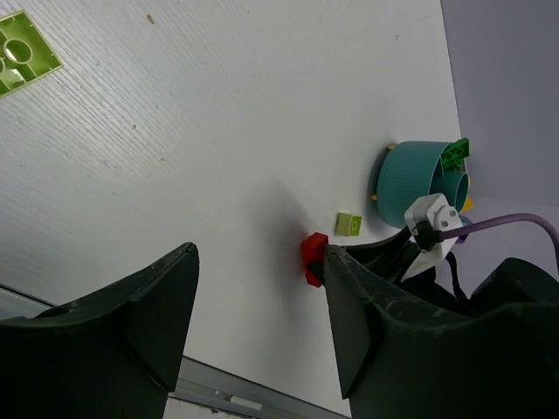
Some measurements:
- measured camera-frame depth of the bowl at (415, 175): 0.490m
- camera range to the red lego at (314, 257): 0.431m
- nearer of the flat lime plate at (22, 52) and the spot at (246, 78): the flat lime plate at (22, 52)
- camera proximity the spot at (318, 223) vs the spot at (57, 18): the spot at (57, 18)
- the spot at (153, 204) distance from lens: 0.283m
